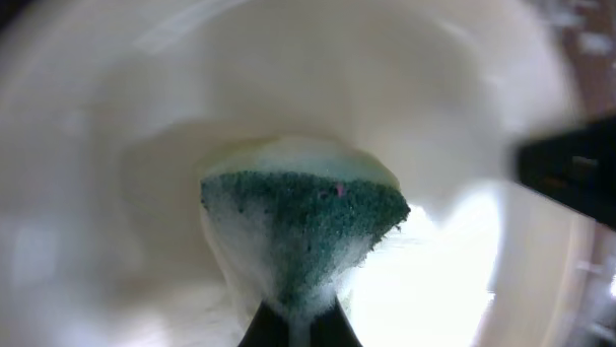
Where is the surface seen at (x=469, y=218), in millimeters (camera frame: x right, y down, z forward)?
(59, 17, 120)

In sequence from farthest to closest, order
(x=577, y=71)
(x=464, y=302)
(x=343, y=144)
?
(x=577, y=71) → (x=464, y=302) → (x=343, y=144)

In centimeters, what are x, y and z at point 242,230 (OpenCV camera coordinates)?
(-1.6, 1.4, 8.1)

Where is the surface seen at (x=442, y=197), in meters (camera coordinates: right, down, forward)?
(0.047, 0.008, 0.116)

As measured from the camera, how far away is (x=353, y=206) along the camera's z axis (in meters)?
0.075

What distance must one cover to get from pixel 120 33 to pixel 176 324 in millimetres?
79

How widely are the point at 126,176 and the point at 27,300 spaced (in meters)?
0.037

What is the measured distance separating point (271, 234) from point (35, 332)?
0.063 metres

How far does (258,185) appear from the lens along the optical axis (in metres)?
0.076

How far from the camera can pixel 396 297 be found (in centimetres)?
11.2

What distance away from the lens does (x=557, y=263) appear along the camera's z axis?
158 mm

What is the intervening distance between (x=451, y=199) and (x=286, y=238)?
0.070 meters

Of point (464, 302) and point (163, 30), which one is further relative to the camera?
point (464, 302)

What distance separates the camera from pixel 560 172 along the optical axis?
0.389 ft

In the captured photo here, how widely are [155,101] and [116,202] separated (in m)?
0.028

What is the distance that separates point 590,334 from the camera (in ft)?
0.604

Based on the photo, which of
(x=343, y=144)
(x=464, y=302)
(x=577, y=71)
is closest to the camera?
(x=343, y=144)

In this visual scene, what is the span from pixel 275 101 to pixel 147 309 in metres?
0.069

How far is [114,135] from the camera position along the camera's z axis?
0.083m

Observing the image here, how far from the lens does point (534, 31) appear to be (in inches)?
5.21

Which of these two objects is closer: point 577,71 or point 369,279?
point 369,279

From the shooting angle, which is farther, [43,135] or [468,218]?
[468,218]

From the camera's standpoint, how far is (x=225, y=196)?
0.083 m
